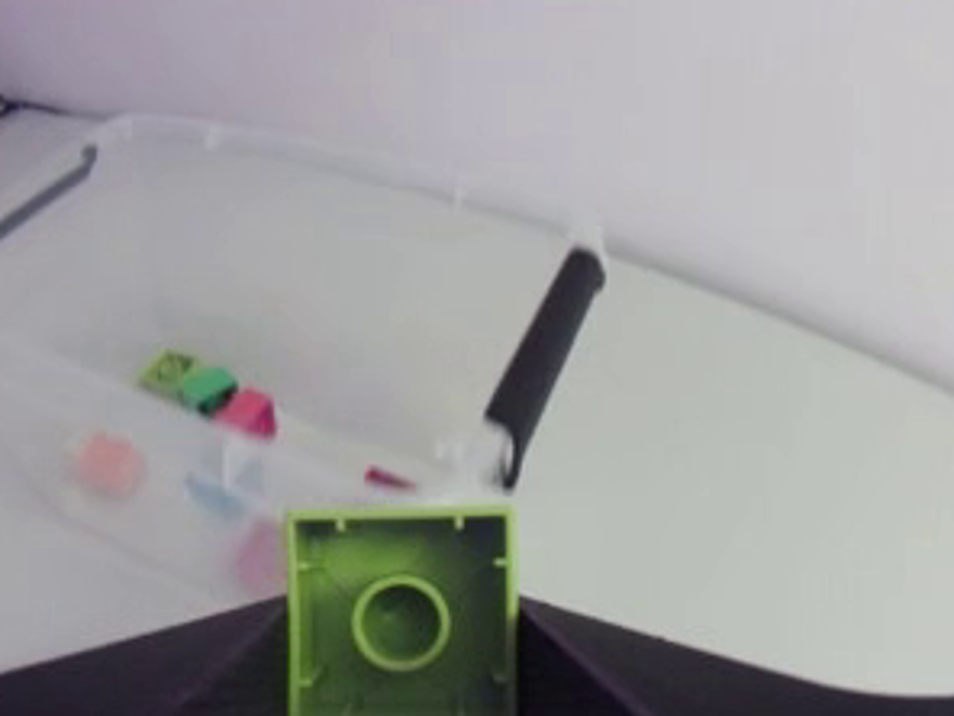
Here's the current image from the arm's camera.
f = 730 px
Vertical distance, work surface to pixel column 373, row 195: 16.0 cm.
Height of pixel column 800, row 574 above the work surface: 0.0 cm.
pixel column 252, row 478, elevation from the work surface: 16.9 cm.
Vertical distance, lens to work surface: 33.6 cm.
